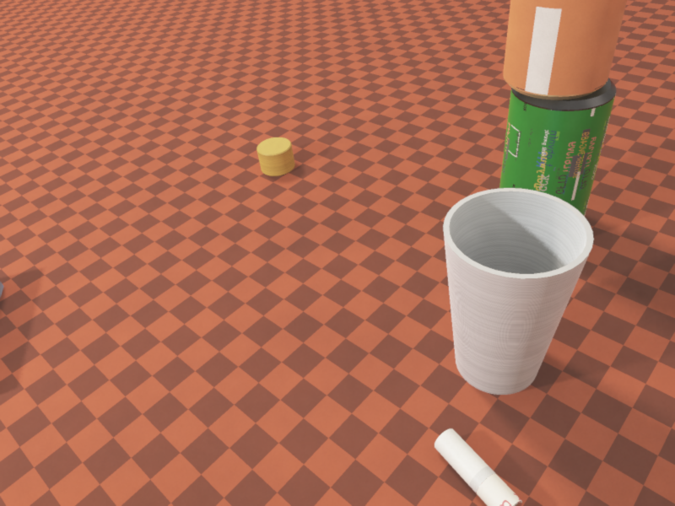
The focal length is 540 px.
Quick one: depth of the cup seen at (x=505, y=304) in centimeters?
Answer:
26.1 cm
In terms of distance from the camera, does the cylinder seen at (x=276, y=156) exceed the battery seen at (x=475, y=471)? Reply YES or NO.
Answer:
YES
Is the point at (x=585, y=186) nearer to the point the photo was taken from than the point at (x=571, y=52)? Reply YES or NO.
Answer:
NO
Let me check the distance from the cylinder seen at (x=276, y=156) to the battery seen at (x=475, y=471). In centimeters, please.
Answer:
34.4 cm
Find the depth of the point at (x=213, y=212). In centimeters, please.
Answer:
49.7 cm
Which is nearer to us in this shot, the point at (x=494, y=166) or the point at (x=526, y=98)?
Answer:
the point at (x=526, y=98)
camera to the point at (x=148, y=190) distance pls
In centimeters, please.
Answer:
53.8 cm
What's the depth to the point at (x=526, y=144) in centimeters?
Answer:
36.7 cm
